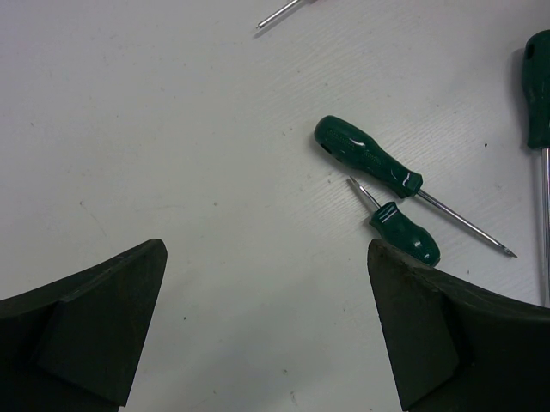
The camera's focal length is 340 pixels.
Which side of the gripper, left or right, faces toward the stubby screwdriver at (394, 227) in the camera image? right
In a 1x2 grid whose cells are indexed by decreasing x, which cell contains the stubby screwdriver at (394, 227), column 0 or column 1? column 0
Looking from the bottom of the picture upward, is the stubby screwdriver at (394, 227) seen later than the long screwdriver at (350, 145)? no
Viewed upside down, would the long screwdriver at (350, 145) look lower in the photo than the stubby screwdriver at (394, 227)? yes
